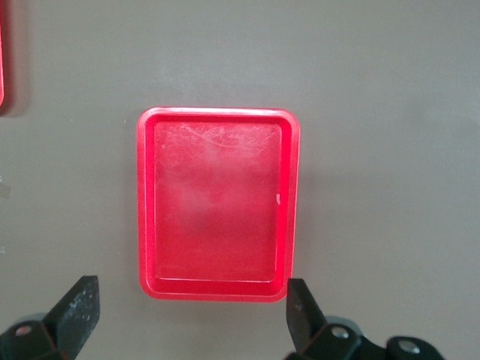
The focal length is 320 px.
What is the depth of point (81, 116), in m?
0.55
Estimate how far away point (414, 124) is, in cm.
54.0
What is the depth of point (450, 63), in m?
0.53
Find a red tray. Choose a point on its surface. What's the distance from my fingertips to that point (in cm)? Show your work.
Where the fingertips would meet: at (196, 285), depth ≈ 16.4 cm
Red tray: at (218, 167), depth ≈ 55.7 cm
Forward = object depth - fingertip depth = 55.7 - 16.4 = 39.3 cm
Right of the fingertips ≈ 1.2 cm
Down from the fingertips ≈ -6.1 cm
Straight-line distance = √(forward² + right² + down²) = √(39.3² + 1.2² + (-6.1)²) = 39.8 cm
